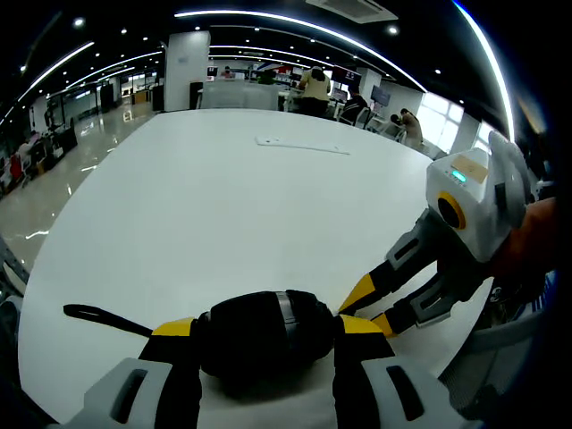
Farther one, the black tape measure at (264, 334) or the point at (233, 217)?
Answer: The point at (233, 217).
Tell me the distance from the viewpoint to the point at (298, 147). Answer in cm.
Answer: 49.9 centimeters.
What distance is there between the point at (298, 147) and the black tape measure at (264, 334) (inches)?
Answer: 20.0 inches.
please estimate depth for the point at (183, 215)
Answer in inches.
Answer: 9.4 inches.
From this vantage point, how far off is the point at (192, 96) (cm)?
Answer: 409.5 centimeters.
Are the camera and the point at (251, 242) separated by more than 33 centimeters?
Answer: No.
